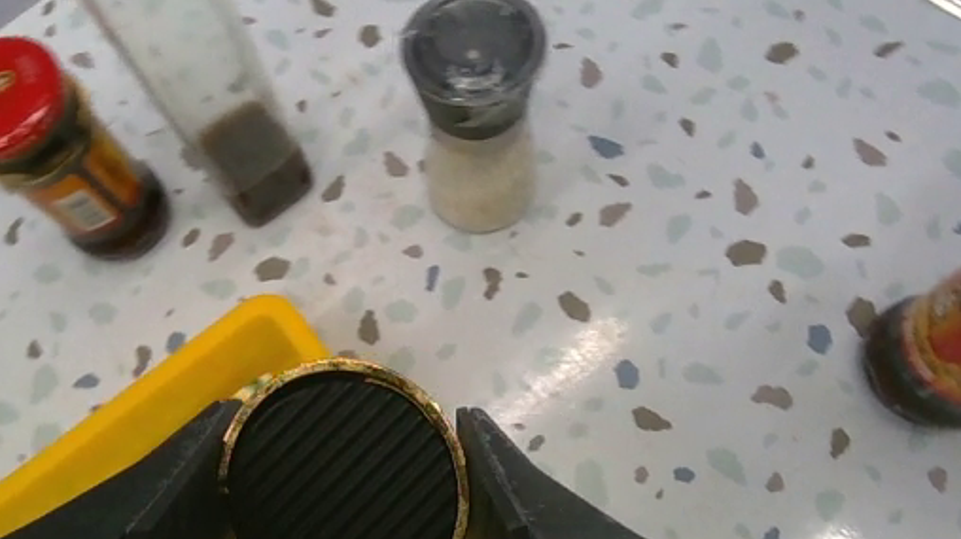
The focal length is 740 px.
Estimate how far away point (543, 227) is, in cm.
42.4
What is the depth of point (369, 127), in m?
0.464
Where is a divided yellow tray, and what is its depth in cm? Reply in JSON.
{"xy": [258, 341], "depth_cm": 37.4}
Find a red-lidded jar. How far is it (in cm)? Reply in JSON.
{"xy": [10, 110], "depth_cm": 33.5}
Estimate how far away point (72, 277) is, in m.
0.456
